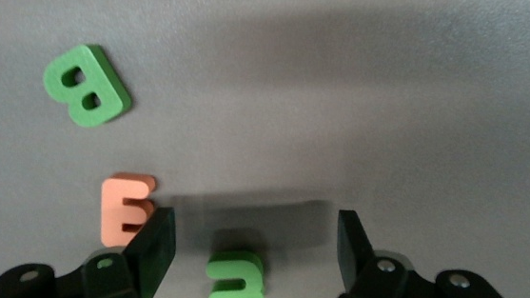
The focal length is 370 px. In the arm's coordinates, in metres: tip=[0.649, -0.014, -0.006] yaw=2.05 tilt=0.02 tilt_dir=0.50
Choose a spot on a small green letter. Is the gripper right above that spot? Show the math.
Small green letter: pixel (235, 280)
Where the gripper would land: (255, 235)
Gap right in the image ≈ -0.009 m
Gap up in the image ≈ -0.021 m
Image right, in the arm's axes = (cos(yaw), sin(yaw)) = (cos(2.05), sin(2.05)) = (-0.461, 0.887)
Image up, in the arm's axes = (-sin(yaw), cos(yaw)) = (-0.887, -0.461)
Move = gap right × image right + gap up × image up = -0.009 × (-0.461, 0.887) + (-0.021) × (-0.887, -0.461) = (0.023, 0.002) m
Goal = tip + move = (0.649, -0.014) + (0.023, 0.002) = (0.672, -0.012) m
Distance to move = √(0.023² + 0.002²) = 0.023 m
Lined up (within 0.02 m)? 0.023 ≥ 0.02, so no
